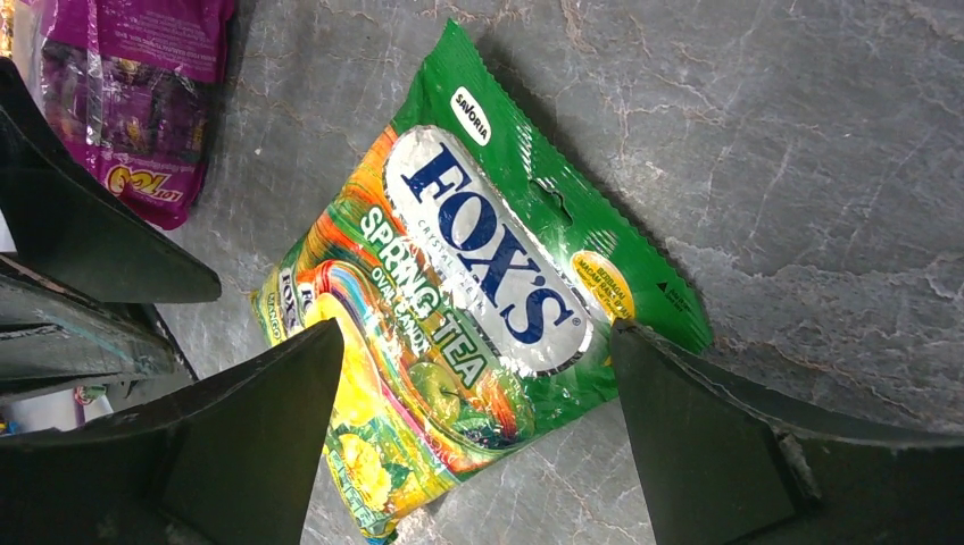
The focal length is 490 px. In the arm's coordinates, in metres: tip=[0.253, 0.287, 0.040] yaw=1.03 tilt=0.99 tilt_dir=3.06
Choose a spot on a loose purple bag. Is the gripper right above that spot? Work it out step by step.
Loose purple bag: pixel (148, 80)
Going straight down, the gripper lands at: (490, 325)
Error right in the picture ≈ -0.206 m
Error up in the picture ≈ 0.116 m
Picture right, in the arm's axes = (cos(yaw), sin(yaw)) = (cos(1.03), sin(1.03)) = (0.515, 0.857)
Picture up, in the arm's axes = (-sin(yaw), cos(yaw)) = (-0.857, 0.515)
Move = error right * picture right + error up * picture up = -0.206 * (0.515, 0.857) + 0.116 * (-0.857, 0.515) = (-0.206, -0.117) m
Goal = tip + move = (0.253, 0.287) + (-0.206, -0.117) = (0.047, 0.170) m
Distance to move = sqrt((-0.206)^2 + (-0.117)^2) = 0.237 m
Lined up (within 0.02 m)? 0.237 >= 0.02, so no
